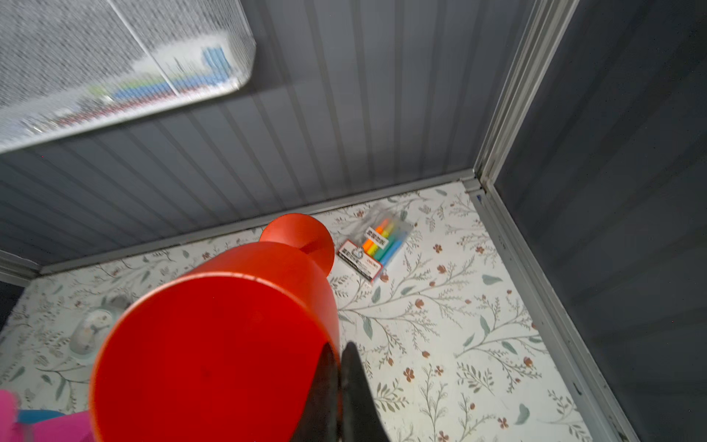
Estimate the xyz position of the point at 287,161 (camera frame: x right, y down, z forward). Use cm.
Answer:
(-10.8, -10.3, 50.2)

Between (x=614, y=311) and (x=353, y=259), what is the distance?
381 mm

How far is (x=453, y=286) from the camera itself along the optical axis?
1.444 ft

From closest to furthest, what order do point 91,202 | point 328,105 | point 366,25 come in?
point 366,25, point 328,105, point 91,202

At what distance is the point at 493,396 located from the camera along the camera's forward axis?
1.157 feet

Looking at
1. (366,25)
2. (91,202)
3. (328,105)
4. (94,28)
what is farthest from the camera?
(91,202)

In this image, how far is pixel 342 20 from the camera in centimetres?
32.3

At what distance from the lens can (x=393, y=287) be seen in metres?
0.460

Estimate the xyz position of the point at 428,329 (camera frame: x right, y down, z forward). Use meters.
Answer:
(0.146, 0.178, 0.413)

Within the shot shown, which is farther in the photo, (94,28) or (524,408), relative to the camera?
(524,408)

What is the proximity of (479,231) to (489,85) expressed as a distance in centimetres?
24.5

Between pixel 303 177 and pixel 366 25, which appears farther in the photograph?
pixel 303 177

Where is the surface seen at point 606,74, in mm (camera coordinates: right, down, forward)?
(313, -155, 291)

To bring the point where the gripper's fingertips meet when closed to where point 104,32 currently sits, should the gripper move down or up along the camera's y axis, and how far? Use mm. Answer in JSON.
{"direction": "up", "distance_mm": 206}

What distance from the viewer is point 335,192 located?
1.963 feet

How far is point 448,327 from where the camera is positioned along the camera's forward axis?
1.343 feet

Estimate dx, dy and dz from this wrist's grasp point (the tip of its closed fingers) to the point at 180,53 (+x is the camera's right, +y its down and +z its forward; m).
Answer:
(-0.155, -0.199, 0.148)

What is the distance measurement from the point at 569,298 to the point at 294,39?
57.3 cm

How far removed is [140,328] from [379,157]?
0.487 metres

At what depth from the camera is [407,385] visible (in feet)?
1.246

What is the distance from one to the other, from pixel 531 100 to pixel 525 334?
35.5cm

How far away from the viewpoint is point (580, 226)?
36.4 cm

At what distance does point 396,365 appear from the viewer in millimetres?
396

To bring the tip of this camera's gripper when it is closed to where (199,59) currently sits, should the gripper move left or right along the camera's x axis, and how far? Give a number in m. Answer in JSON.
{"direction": "left", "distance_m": 0.139}

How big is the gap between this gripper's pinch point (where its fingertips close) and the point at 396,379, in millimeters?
360

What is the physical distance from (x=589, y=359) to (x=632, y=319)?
11.5cm

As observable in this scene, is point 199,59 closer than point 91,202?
Yes
